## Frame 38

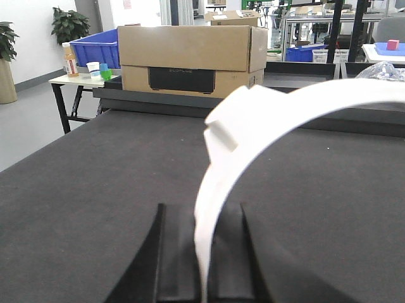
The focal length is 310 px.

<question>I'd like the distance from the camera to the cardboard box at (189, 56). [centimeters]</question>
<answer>103.3 cm.</answer>
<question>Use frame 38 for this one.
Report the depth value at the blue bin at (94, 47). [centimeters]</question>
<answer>181.8 cm.</answer>
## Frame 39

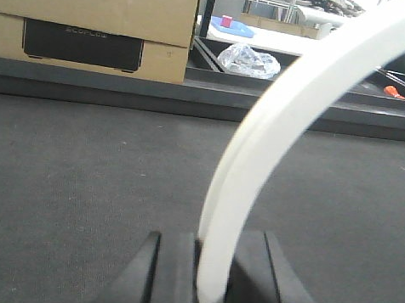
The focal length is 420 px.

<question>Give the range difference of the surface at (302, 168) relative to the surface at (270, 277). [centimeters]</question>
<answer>83.6 cm.</answer>
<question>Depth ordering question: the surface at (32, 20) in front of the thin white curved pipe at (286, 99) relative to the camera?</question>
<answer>No.</answer>
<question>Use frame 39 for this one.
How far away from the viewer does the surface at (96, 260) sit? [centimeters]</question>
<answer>54.0 cm.</answer>
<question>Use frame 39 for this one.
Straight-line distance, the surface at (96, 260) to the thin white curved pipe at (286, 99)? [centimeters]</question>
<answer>50.1 cm.</answer>
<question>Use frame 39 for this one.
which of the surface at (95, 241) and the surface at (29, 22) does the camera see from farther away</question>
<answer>The surface at (29, 22).</answer>
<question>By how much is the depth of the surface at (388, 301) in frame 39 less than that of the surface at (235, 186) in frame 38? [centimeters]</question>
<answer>10.3 cm.</answer>
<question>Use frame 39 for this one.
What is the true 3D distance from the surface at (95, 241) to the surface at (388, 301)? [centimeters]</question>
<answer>41.7 cm.</answer>
